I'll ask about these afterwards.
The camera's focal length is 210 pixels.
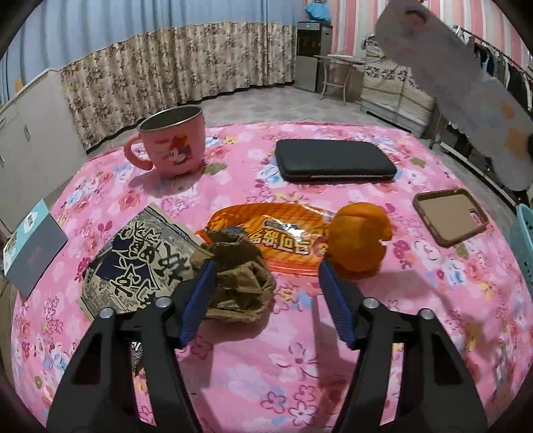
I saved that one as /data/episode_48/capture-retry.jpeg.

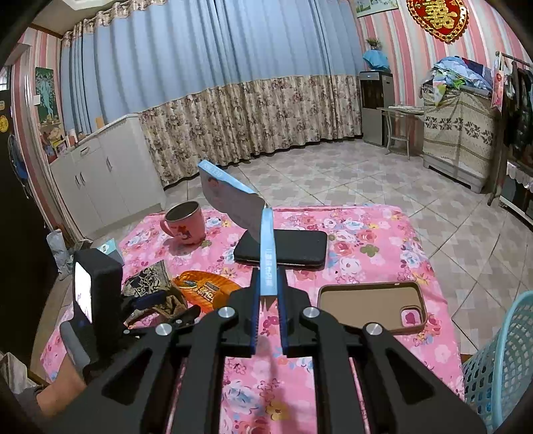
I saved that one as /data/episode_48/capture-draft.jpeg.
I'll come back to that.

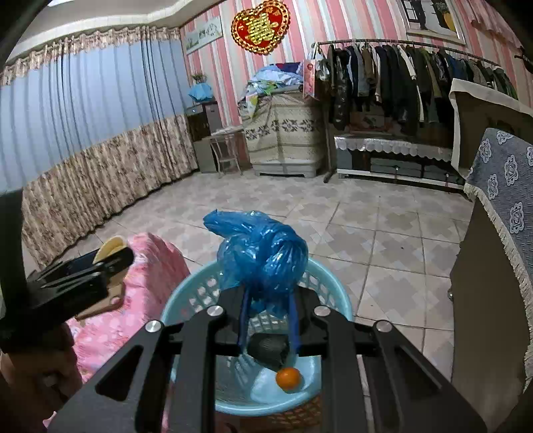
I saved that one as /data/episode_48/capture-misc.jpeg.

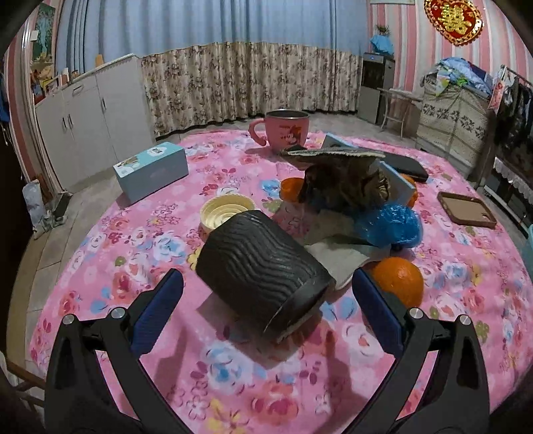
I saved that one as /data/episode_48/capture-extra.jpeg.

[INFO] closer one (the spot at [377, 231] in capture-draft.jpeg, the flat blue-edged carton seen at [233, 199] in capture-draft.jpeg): the flat blue-edged carton seen at [233, 199] in capture-draft.jpeg
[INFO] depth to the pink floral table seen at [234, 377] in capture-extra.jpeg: 4.0 inches
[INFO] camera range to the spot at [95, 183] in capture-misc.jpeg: 71.0 inches
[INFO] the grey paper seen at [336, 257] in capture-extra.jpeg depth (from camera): 6.4 inches
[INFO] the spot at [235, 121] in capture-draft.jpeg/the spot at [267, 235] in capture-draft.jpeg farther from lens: the spot at [235, 121] in capture-draft.jpeg
